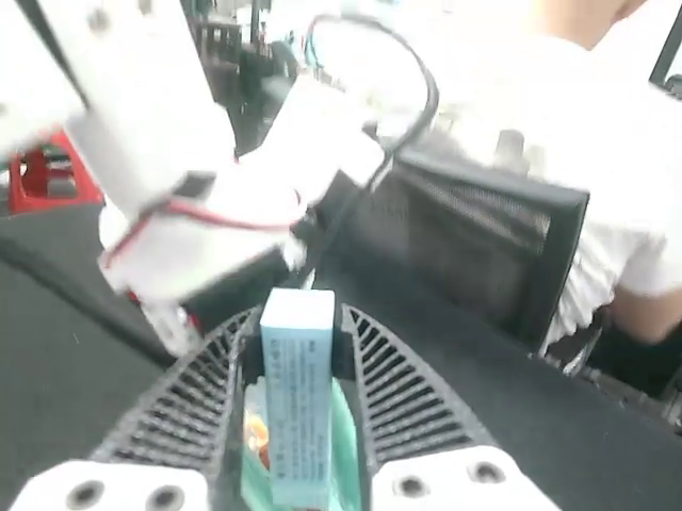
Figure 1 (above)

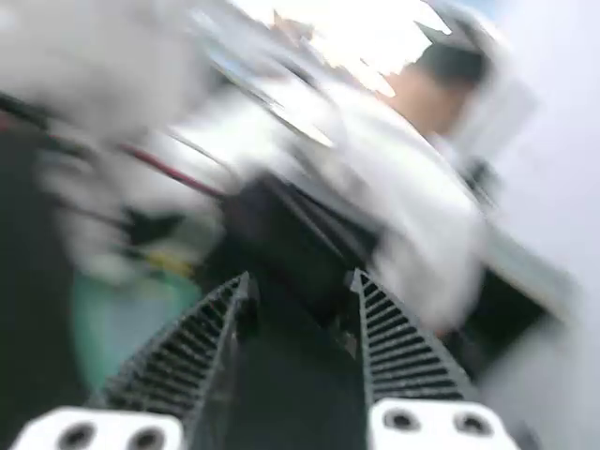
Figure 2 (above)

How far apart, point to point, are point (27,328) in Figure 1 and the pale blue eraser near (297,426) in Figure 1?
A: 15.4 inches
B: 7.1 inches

A

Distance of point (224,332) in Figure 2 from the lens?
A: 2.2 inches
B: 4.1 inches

B

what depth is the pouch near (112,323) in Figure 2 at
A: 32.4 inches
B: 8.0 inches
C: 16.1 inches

C

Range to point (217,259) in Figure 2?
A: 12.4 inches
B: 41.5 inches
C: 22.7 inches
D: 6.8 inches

C

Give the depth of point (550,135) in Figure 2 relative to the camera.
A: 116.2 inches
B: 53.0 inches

B

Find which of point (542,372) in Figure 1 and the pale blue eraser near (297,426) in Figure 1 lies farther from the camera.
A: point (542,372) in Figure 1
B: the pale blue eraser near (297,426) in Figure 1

A

